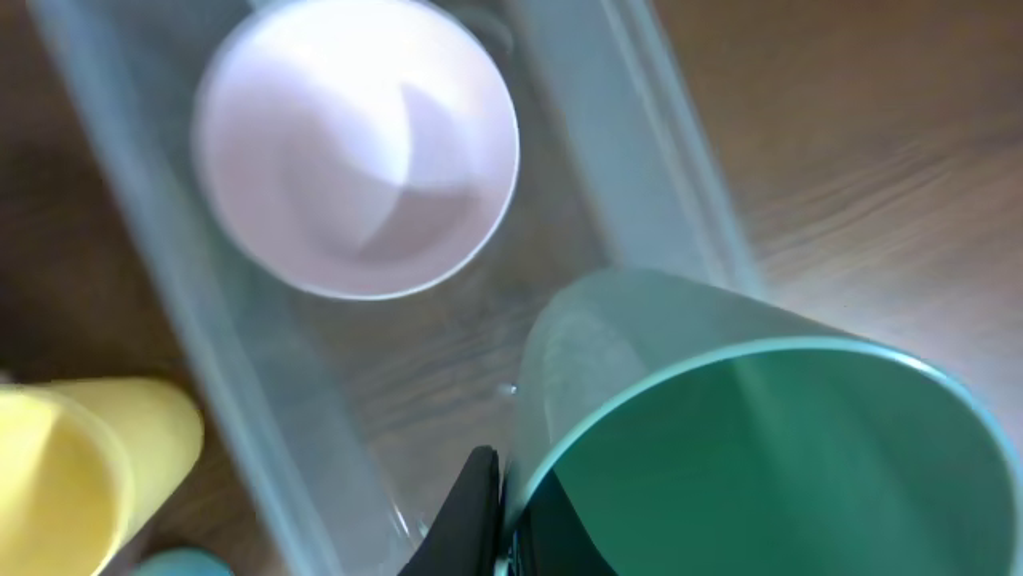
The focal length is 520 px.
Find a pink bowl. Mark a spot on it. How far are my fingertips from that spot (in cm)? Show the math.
Where the fingertips would meet: at (508, 473), depth: about 9.5 cm
Pink bowl: at (355, 144), depth: about 25.1 cm
Ahead = object depth - fingertip depth = 25.1 - 9.5 = 15.6 cm
Right of the fingertips: about -7.6 cm
Down from the fingertips: about -10.4 cm
Total distance = sqrt(ahead^2 + right^2 + down^2) = sqrt(15.6^2 + (-7.6)^2 + (-10.4)^2) = 20.2 cm
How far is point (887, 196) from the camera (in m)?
0.306
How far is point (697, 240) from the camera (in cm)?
29.2
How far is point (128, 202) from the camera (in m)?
0.257
